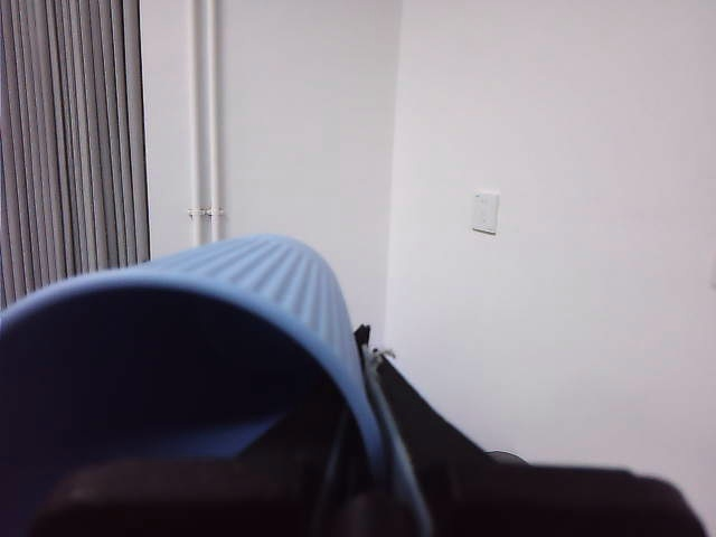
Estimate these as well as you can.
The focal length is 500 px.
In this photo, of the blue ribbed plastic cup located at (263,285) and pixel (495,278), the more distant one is pixel (495,278).
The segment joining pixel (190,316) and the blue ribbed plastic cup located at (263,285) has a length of 8.3 centimetres.
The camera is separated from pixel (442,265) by 127.4 centimetres.
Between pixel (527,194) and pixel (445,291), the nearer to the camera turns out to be pixel (527,194).
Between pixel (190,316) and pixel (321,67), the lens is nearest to pixel (190,316).
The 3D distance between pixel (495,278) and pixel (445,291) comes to 18.1 centimetres.
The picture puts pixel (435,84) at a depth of 120.9 centimetres.
